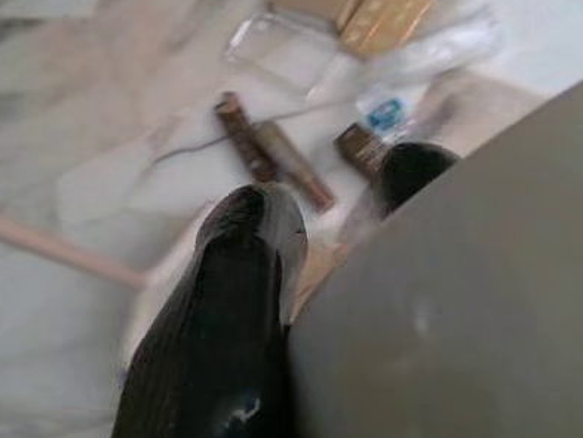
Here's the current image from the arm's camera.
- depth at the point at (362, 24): 871mm
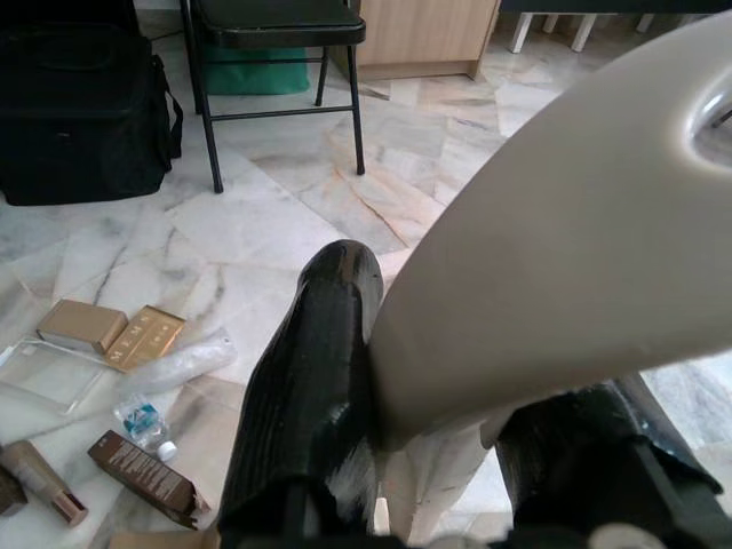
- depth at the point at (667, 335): 56mm
